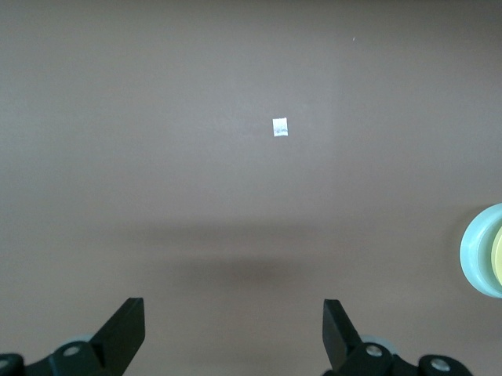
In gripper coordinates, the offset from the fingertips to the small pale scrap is two inches right, six inches up and fifteen inches forward.
